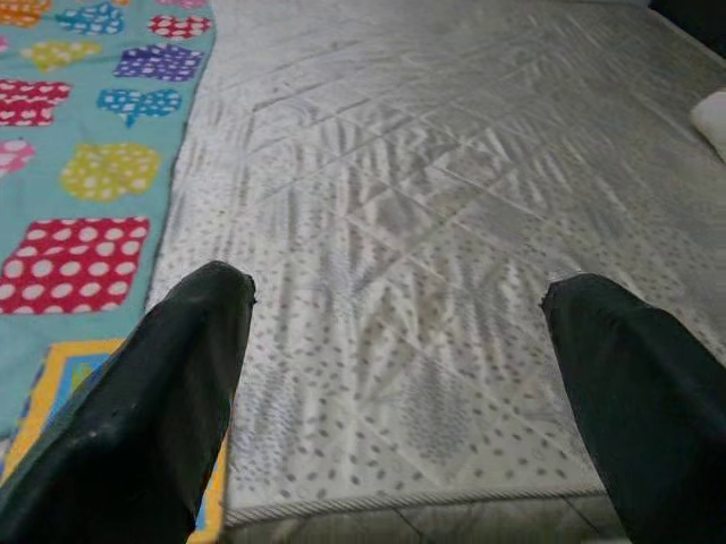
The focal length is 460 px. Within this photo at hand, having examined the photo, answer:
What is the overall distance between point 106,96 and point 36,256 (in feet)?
1.164

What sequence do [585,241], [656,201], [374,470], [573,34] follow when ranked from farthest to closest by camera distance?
[573,34] > [656,201] > [585,241] > [374,470]

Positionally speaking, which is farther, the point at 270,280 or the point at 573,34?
the point at 573,34

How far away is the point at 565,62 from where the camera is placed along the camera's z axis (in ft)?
3.462

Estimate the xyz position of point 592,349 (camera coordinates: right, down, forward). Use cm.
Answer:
(4.2, 1.5, 8.5)

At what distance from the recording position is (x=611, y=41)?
1180 millimetres

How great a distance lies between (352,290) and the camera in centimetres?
52.1

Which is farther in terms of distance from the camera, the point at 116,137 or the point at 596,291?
the point at 116,137

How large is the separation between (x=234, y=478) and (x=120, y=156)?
48.0 centimetres

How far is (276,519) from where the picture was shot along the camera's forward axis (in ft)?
1.178

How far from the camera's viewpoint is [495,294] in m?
0.539

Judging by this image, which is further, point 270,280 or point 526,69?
point 526,69

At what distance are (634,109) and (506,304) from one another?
2.181ft

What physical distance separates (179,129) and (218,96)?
0.117 metres

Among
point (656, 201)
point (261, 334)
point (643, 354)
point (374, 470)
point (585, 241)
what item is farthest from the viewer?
point (656, 201)

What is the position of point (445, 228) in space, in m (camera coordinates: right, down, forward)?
(0.108, -0.053, 0.609)

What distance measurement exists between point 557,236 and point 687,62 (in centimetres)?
87.1

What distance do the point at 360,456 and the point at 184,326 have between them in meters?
0.360

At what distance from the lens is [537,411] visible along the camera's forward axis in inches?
17.38

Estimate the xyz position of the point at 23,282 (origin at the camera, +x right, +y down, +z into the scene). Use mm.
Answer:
(-357, 14, 485)

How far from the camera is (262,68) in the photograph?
0.868 metres

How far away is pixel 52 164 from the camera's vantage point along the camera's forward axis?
61.6 centimetres

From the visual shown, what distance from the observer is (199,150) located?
67.0 centimetres
